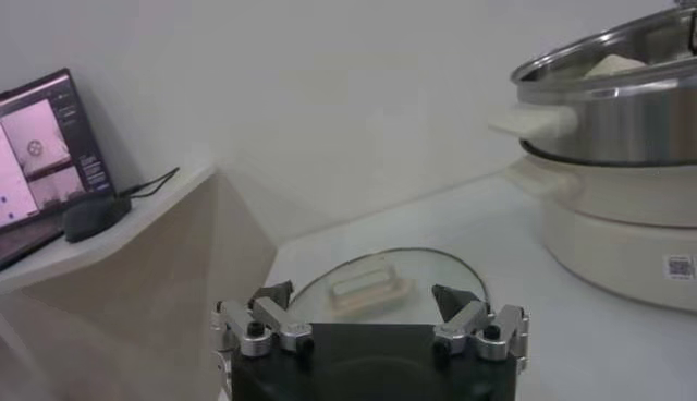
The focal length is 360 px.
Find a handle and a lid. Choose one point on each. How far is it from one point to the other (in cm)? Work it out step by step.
Handle: at (530, 121), depth ≈ 30.7 cm
Lid: at (374, 290), depth ≈ 43.0 cm
Gap across the image ≈ 21.6 cm
Depth gap = 43.0 − 30.7 = 12.3 cm
Total distance = √(gap across the image² + depth gap²) = √(21.6² + 12.3²) = 24.9 cm
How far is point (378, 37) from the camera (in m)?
0.623
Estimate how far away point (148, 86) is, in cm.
66.2
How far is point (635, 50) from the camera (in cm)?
41.9
